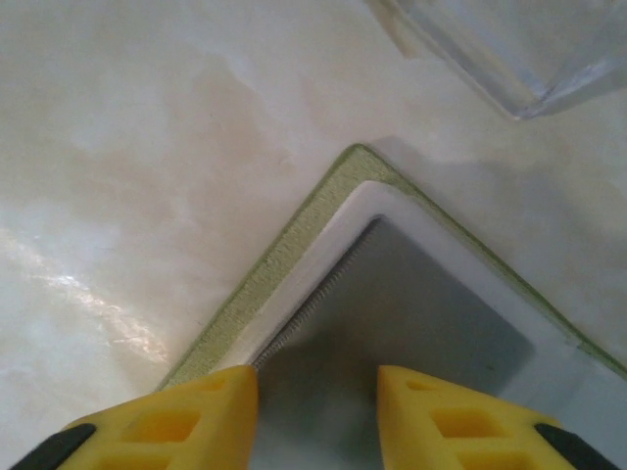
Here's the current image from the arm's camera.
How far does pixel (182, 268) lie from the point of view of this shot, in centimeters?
9.6 cm
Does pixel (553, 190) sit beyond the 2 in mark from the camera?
Yes
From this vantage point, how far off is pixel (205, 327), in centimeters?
9.8 cm
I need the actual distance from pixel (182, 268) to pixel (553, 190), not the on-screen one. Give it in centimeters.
10.0 cm
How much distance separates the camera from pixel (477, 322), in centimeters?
9.9 cm
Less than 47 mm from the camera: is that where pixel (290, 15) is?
No
